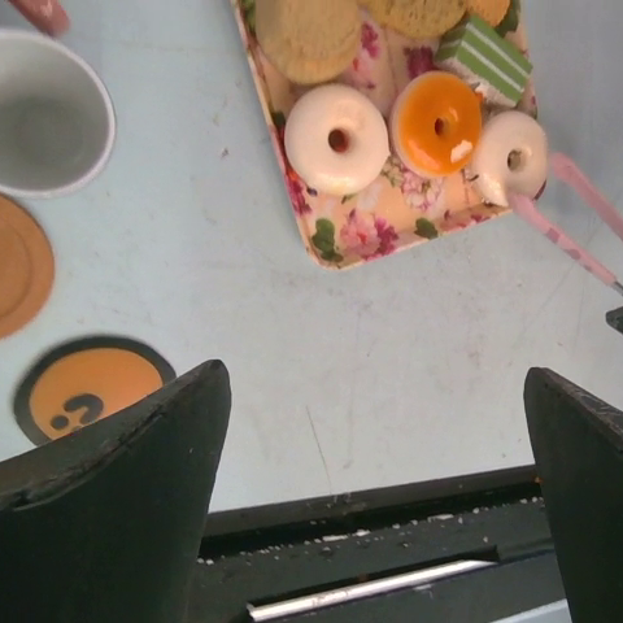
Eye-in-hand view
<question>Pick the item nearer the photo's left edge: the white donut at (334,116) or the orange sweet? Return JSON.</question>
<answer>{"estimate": "the white donut"}</answer>
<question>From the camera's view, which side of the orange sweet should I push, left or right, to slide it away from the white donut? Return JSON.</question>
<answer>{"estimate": "left"}</answer>
